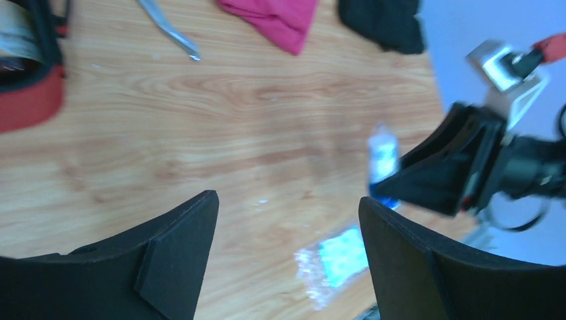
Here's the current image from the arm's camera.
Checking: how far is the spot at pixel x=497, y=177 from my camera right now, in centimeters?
Roughly 25.5 cm.
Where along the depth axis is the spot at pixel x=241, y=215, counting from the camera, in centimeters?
The camera is 36.2 cm from the spot at pixel x=241, y=215.
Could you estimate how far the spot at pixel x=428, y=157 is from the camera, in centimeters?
The depth is 28.1 cm.
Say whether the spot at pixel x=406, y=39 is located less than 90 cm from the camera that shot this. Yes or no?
yes
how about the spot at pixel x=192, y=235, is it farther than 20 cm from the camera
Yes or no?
no
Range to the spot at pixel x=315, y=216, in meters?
Roughly 0.430 m from the viewpoint.
